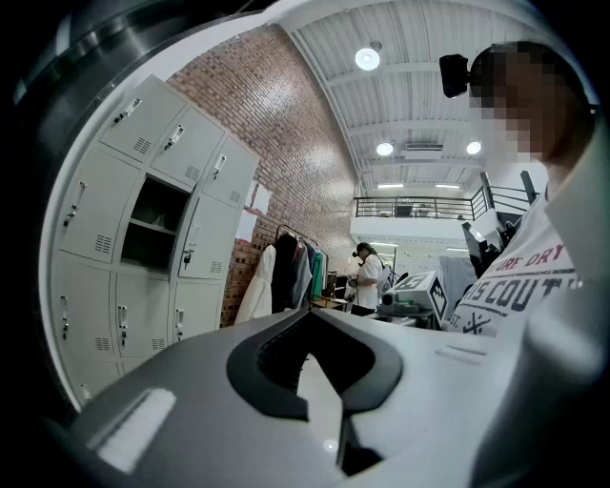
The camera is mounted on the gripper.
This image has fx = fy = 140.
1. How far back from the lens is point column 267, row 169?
About 160.9 centimetres
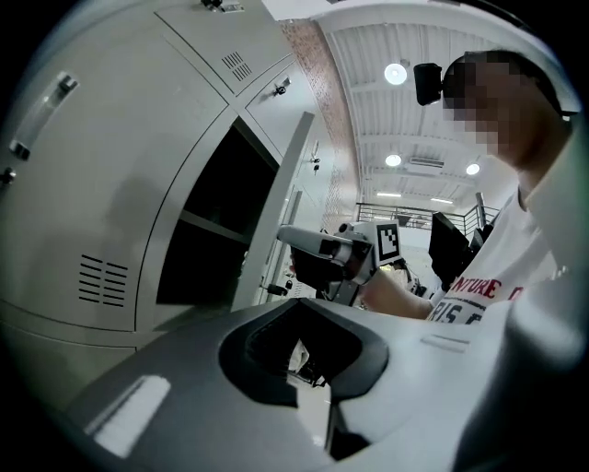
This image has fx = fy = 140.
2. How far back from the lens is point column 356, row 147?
About 425.0 centimetres
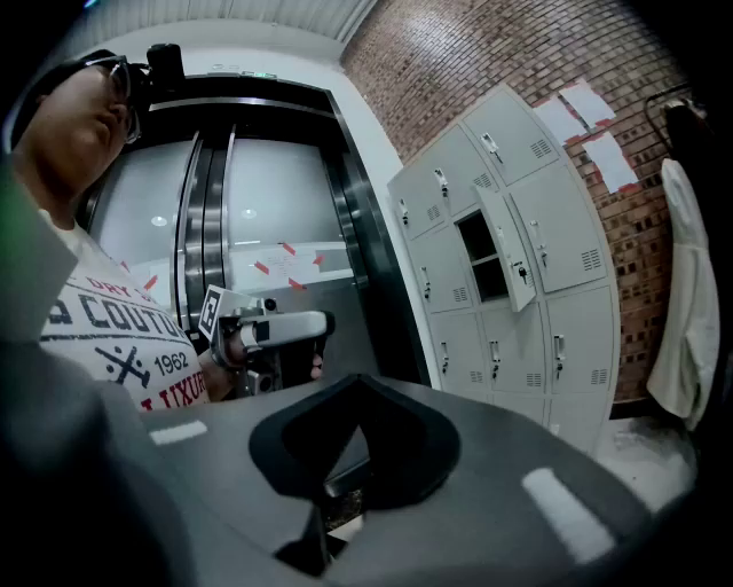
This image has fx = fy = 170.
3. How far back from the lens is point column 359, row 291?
About 107.6 centimetres
